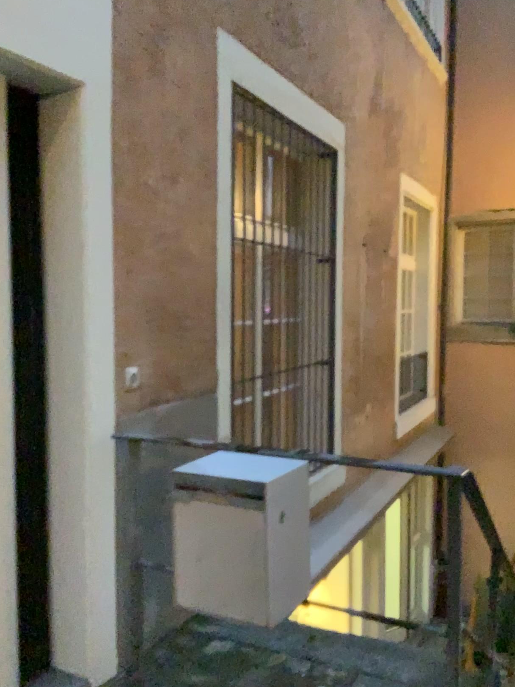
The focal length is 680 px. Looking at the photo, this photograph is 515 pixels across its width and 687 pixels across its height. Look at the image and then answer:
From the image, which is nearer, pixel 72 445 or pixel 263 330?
pixel 72 445

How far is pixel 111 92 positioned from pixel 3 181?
54 cm

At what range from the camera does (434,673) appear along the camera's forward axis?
2469 millimetres

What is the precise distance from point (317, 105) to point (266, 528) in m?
3.10

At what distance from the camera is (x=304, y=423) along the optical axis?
4.16 meters

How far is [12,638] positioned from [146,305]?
1.24m

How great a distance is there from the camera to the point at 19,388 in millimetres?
2169

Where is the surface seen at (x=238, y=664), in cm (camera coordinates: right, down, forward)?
(-7, 119, 253)

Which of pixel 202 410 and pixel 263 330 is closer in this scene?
pixel 202 410

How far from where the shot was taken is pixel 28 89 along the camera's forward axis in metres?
2.22

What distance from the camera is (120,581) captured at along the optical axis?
2.47 metres

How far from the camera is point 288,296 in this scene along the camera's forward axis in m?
3.88

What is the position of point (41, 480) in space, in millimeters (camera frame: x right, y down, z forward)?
(-752, 475, 2359)

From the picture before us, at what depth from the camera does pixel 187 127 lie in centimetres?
283

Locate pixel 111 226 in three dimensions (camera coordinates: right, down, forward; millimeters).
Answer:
(-514, -412, 2379)

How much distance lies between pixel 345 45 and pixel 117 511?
362 centimetres

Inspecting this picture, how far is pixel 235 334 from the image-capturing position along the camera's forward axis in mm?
3277

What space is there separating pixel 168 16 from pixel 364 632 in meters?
2.62

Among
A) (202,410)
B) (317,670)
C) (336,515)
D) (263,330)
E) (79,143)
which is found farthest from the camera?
(336,515)

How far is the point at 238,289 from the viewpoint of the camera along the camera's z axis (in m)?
3.30

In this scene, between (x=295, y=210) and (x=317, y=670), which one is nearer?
(x=317, y=670)

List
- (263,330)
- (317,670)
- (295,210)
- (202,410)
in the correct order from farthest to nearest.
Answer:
(295,210) > (263,330) > (202,410) > (317,670)

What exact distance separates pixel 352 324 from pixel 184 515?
3.14m
